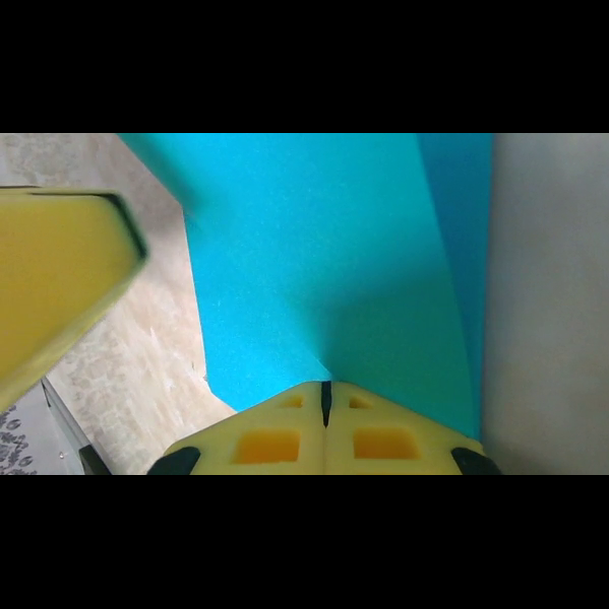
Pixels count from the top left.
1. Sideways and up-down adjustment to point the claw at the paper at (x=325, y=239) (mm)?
left: 1 and up: 40
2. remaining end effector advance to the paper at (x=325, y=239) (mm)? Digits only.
6
